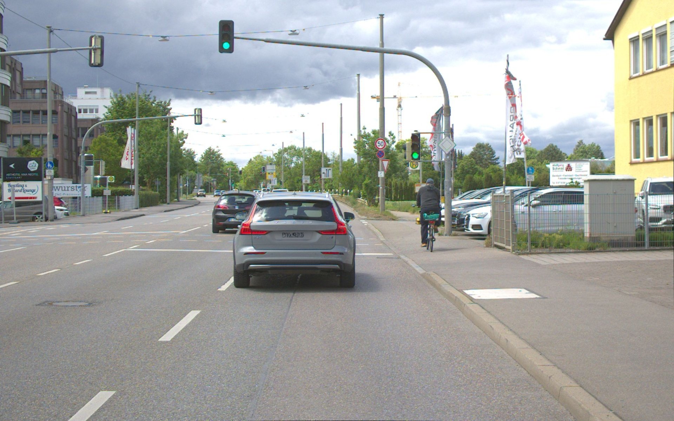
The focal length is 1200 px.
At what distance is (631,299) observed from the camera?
51.4 feet

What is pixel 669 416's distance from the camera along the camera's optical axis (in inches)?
307

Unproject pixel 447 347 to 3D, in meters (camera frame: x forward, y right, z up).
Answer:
(12.04, 1.13, -1.41)

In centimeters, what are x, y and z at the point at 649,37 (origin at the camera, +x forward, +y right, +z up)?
(4678, 1226, 655)

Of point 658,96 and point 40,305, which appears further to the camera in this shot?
point 658,96

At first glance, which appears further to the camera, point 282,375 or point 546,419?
point 282,375

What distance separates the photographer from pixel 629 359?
401 inches

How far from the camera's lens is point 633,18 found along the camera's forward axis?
4840cm

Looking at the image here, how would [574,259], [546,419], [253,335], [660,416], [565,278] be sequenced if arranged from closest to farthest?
1. [660,416]
2. [546,419]
3. [253,335]
4. [565,278]
5. [574,259]

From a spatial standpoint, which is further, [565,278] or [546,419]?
[565,278]

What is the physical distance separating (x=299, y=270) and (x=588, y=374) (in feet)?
25.8

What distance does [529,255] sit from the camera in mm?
26899

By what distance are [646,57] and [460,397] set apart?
4115 cm

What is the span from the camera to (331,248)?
671 inches

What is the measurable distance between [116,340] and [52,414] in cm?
421

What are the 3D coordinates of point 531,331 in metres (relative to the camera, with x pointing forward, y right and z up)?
(12.45, 2.03, -1.28)

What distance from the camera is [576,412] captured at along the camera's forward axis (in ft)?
27.2

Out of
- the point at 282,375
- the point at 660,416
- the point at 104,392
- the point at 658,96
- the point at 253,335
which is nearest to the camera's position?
the point at 660,416

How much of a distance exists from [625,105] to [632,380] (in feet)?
138

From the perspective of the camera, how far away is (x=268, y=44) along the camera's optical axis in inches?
1435

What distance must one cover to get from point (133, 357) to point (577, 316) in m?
5.22

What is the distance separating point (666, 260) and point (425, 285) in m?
6.05

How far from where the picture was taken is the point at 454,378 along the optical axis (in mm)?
10030
